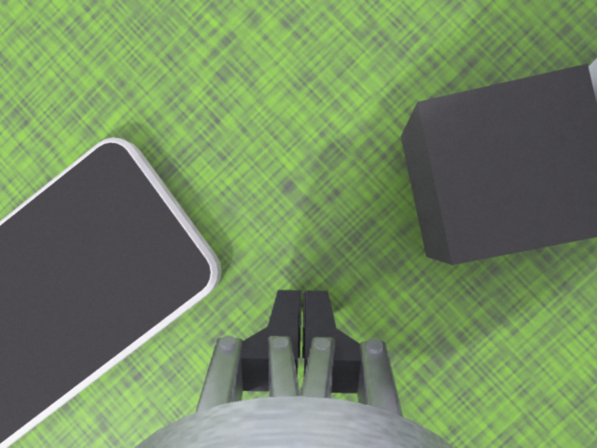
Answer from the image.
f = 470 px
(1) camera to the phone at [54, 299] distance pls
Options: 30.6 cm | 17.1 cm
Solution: 17.1 cm
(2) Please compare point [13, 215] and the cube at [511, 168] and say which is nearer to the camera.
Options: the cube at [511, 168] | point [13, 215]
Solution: the cube at [511, 168]
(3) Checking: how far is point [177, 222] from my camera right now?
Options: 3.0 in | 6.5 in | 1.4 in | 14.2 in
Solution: 6.5 in
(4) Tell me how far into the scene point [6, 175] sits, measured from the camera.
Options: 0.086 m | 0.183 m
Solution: 0.183 m
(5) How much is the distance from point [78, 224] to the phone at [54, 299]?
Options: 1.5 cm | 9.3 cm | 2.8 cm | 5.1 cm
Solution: 2.8 cm
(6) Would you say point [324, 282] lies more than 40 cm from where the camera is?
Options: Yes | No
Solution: No
